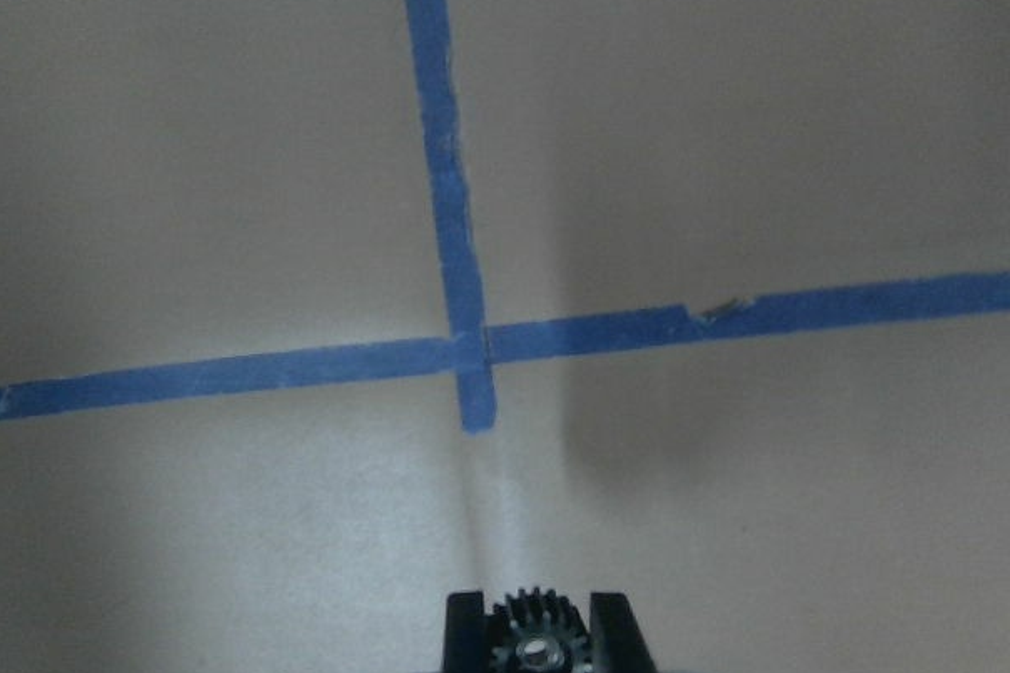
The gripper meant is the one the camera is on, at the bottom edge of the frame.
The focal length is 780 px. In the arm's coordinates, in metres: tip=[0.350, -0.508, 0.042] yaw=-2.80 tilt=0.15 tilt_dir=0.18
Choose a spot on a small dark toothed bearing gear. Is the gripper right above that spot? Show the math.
Small dark toothed bearing gear: pixel (536, 633)
Where the gripper would land: (536, 641)
Offset right in the picture ≈ 0.001 m
Offset up in the picture ≈ 0.005 m
Picture right, in the arm's axes = (cos(yaw), sin(yaw)) = (cos(-2.80), sin(-2.80)) = (-0.942, -0.335)
Picture up, in the arm's axes = (-sin(yaw), cos(yaw)) = (0.335, -0.942)
Move = offset right · picture right + offset up · picture up = 0.001 · (-0.942, -0.335) + 0.005 · (0.335, -0.942) = (0.001, -0.005) m
New position = tip + move = (0.350, -0.508) + (0.001, -0.005) = (0.351, -0.513) m
Length of the move = √(0.001² + (-0.005)²) = 0.005 m
Lined up (within 0.02 m)? 0.005 < 0.02, so yes
